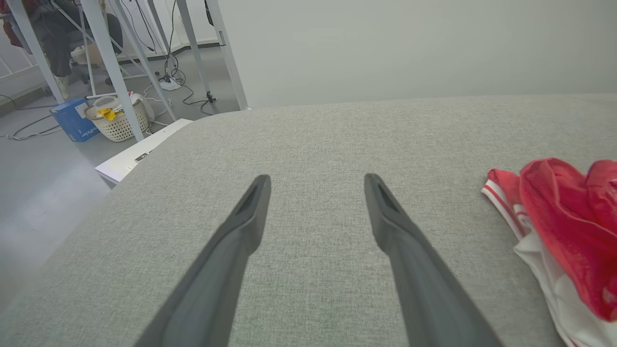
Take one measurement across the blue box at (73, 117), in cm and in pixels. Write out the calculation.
True size ≈ 21.0 cm
Endpoints: (66, 102), (85, 140)
Size in pixels = √((85 - 66)² + (140 - 102)²) = 42 px
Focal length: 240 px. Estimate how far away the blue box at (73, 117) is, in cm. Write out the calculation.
Distance = focal length · true size / size in pixels = 240 · 21.0 / 42 = 120.0 cm
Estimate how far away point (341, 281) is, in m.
0.16
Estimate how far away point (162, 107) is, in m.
1.42
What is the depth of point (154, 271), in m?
0.19
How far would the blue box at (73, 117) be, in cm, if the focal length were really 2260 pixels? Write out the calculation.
Distance = focal length · true size / size in pixels = 2260 · 21.0 / 42 = 1130.0 cm
